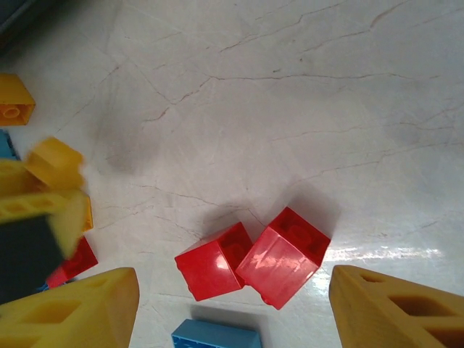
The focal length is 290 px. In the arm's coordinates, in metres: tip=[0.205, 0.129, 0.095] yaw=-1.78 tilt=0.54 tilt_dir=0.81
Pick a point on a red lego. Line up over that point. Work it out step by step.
Red lego: at (284, 257)
Where the gripper would land: (292, 217)
Error right in the image ~ 0.000 m
Error up in the image ~ -0.016 m
Image right, in the arm's axes = (cos(yaw), sin(yaw)) = (cos(-1.78), sin(-1.78)) = (-0.208, -0.978)
Image up, in the arm's axes = (-sin(yaw), cos(yaw)) = (0.978, -0.208)
Move = error right * image right + error up * image up = 0.000 * (-0.208, -0.978) + (-0.016) * (0.978, -0.208) = (-0.016, 0.003) m
Goal = tip + move = (0.205, 0.129) + (-0.016, 0.003) = (0.189, 0.132) m
Length of the move = sqrt((-0.016)**2 + 0.003**2) = 0.016 m
Lined up before moving (within 0.02 m)? 0.016 < 0.02, so yes
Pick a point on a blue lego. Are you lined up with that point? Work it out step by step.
Blue lego: at (193, 333)
Where the gripper would land: (292, 217)
Error right in the image ~ -0.071 m
Error up in the image ~ -0.100 m
Image right, in the arm's axes = (cos(yaw), sin(yaw)) = (cos(-1.78), sin(-1.78)) = (-0.208, -0.978)
Image up, in the arm's axes = (-sin(yaw), cos(yaw)) = (0.978, -0.208)
Move = error right * image right + error up * image up = -0.071 * (-0.208, -0.978) + (-0.100) * (0.978, -0.208) = (-0.083, 0.090) m
Goal = tip + move = (0.205, 0.129) + (-0.083, 0.090) = (0.122, 0.219) m
Length of the move = sqrt((-0.083)**2 + 0.090**2) = 0.122 m
Lined up (within 0.02 m)? 0.122 >= 0.02, so no
